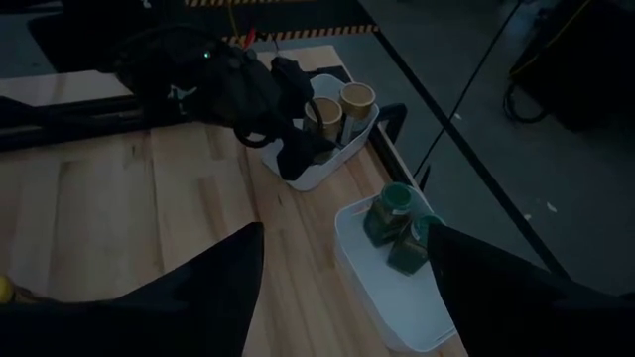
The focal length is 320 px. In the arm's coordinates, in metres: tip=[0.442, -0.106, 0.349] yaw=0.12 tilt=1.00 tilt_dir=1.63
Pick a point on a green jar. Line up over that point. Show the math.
Green jar: at (387, 218)
Where the gripper would land: below the image
Error right in the image ≈ 0.104 m
Error up in the image ≈ 0.165 m
Image right, in the arm's axes = (cos(yaw), sin(yaw)) = (cos(0.12), sin(0.12)) = (0.993, 0.120)
Image up, in the arm's axes = (-sin(yaw), cos(yaw)) = (-0.120, 0.993)
Move = error right × image right + error up × image up = 0.104 × (0.993, 0.120) + 0.165 × (-0.120, 0.993) = (0.083, 0.176) m
New position = tip + move = (0.442, -0.106) + (0.083, 0.176) = (0.525, 0.070) m
Length of the move = √(0.083² + 0.176²) = 0.195 m
Lined up before moving (within 0.02 m)? 0.195 ≥ 0.02, so no
